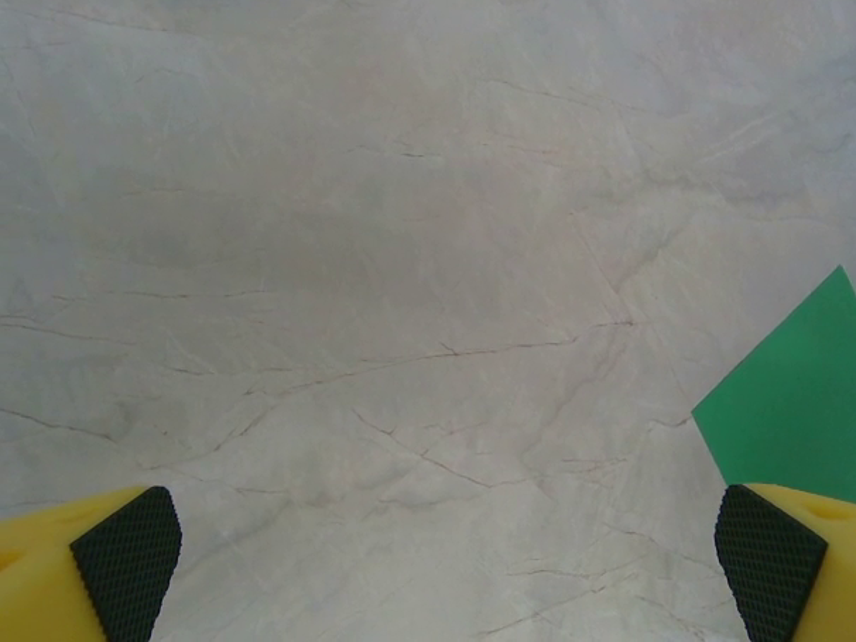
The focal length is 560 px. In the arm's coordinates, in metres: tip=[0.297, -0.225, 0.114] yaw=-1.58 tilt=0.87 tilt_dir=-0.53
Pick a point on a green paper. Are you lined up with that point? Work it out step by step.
Green paper: at (805, 415)
Spot straight below the gripper: (288, 491)
Error right in the picture ~ 0.284 m
Error up in the picture ~ 0.031 m
Picture right, in the arm's axes = (cos(yaw), sin(yaw)) = (cos(-1.58), sin(-1.58)) = (-0.009, -1.000)
Picture up, in the arm's axes = (-sin(yaw), cos(yaw)) = (1.000, -0.009)
Move = error right * picture right + error up * picture up = 0.284 * (-0.009, -1.000) + 0.031 * (1.000, -0.009) = (0.028, -0.284) m
New position = tip + move = (0.297, -0.225) + (0.028, -0.284) = (0.325, -0.509) m
Distance to move = sqrt(0.028**2 + (-0.284)**2) = 0.285 m
Lined up (within 0.02 m)? 0.285 >= 0.02, so no
